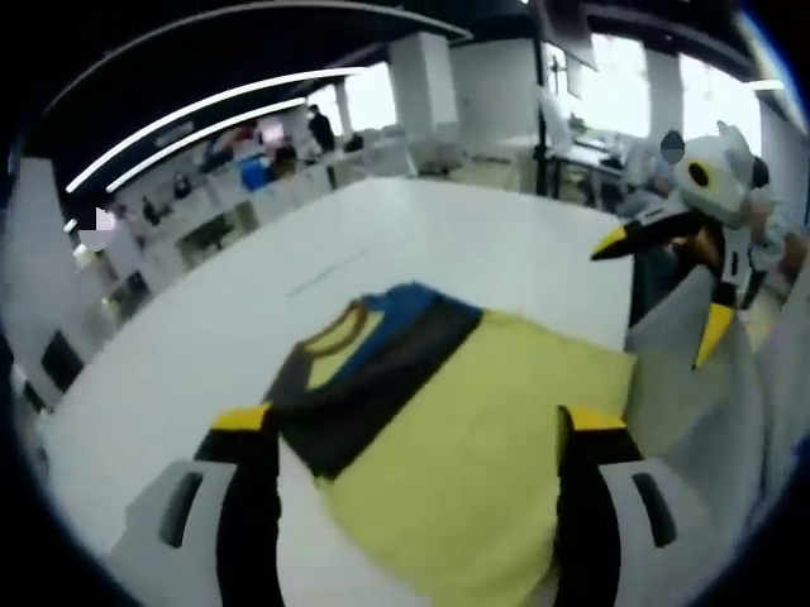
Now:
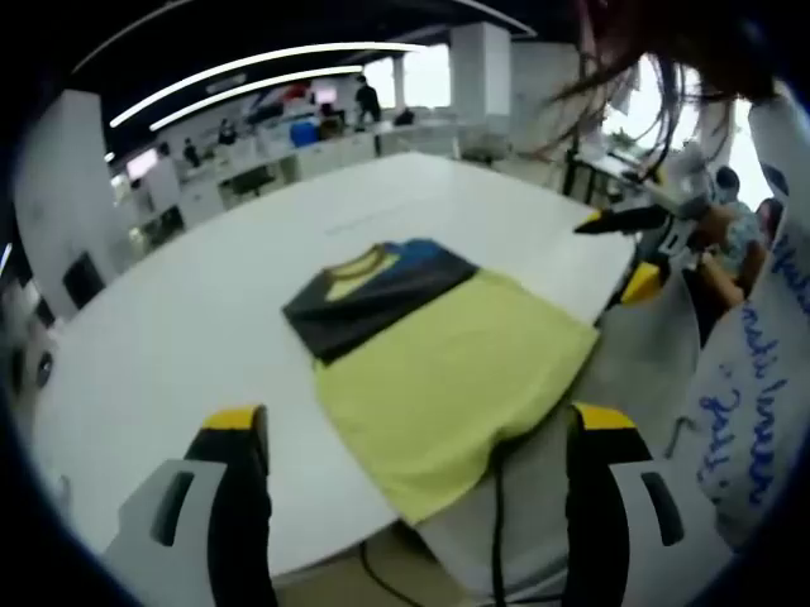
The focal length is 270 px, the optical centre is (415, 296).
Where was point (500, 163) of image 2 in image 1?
[457, 173]
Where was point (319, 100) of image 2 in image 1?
[267, 139]
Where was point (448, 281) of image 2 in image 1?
[451, 338]
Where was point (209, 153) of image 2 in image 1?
[166, 209]
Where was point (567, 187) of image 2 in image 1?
[541, 186]
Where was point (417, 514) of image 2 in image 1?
out of view
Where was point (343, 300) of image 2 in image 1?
[330, 386]
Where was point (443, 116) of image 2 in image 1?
[392, 135]
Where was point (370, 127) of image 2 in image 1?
[320, 158]
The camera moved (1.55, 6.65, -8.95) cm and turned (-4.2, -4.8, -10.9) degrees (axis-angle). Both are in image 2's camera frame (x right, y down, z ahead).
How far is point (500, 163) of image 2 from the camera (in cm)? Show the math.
In image 1: (457, 173)
Lens distortion: too large to triangulate
Depth ≈ 379.0 cm
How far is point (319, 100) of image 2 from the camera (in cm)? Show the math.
In image 1: (267, 139)
Lens distortion: too large to triangulate
Depth ≈ 387.1 cm
